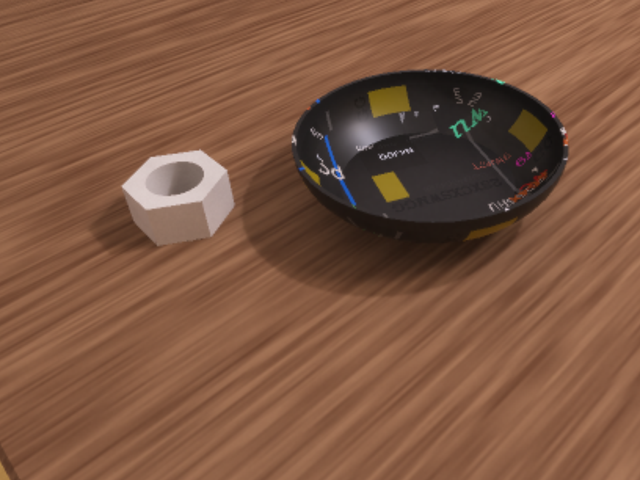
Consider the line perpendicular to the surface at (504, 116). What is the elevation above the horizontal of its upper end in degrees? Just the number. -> 36
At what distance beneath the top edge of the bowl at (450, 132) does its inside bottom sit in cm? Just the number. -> 2
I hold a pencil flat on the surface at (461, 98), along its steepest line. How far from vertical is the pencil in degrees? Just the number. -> 31
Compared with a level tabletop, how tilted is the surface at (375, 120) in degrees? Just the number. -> 44
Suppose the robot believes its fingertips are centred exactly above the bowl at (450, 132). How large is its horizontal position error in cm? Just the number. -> 16
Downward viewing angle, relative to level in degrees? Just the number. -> 42
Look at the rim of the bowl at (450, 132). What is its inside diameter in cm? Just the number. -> 10
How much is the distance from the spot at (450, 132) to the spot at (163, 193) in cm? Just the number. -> 12
